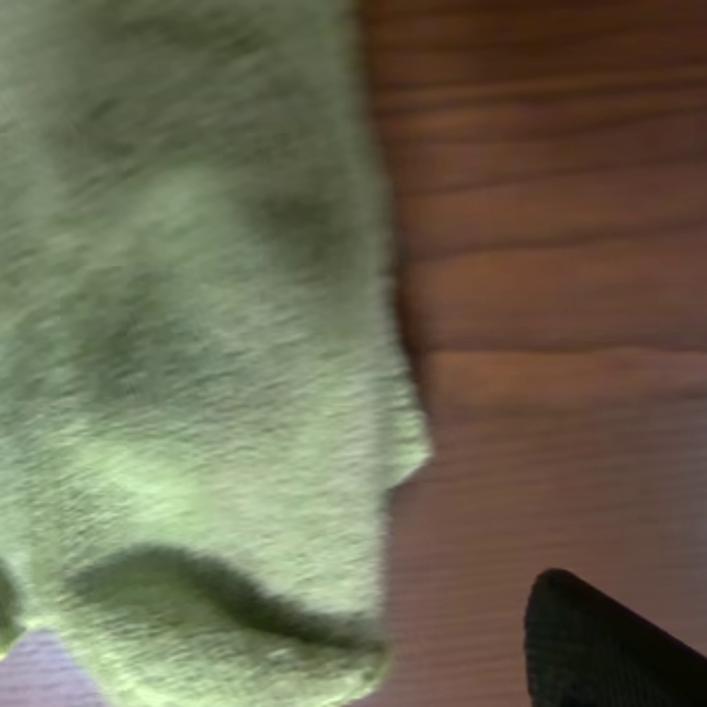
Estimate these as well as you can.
- Which way is the cloth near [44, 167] from the gripper, left or right?
- Left.
- Given the wrist camera frame, should the end effector be moved up or down to point directly at the cloth?
- Up.
- How far away along the pointing direction is the cloth from the gripper fingertips? No need to be exact.
- Approx. 0.04 m.
